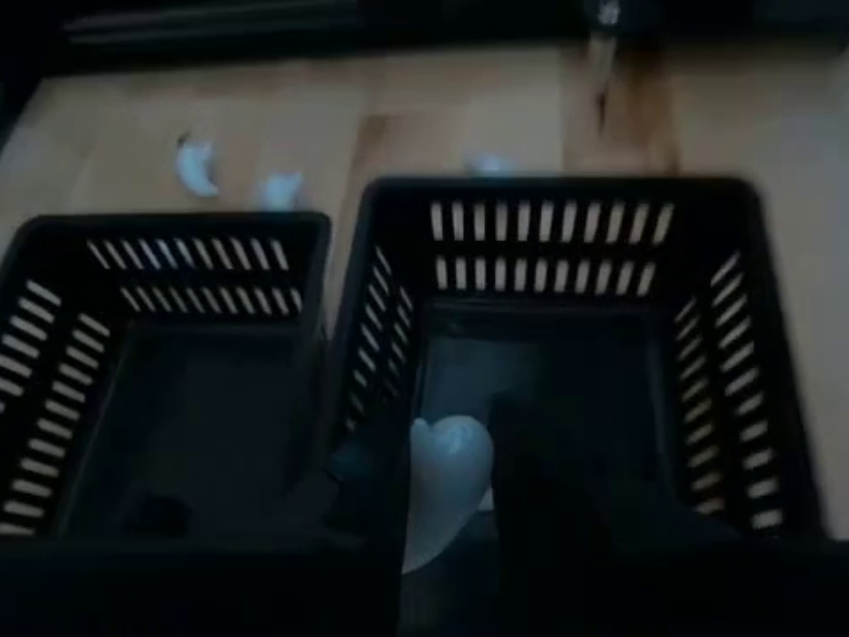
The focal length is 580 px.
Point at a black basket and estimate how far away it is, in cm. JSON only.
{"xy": [568, 294], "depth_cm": 20.5}
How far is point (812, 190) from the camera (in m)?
0.218
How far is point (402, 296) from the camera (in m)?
0.199
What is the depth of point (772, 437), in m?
0.135
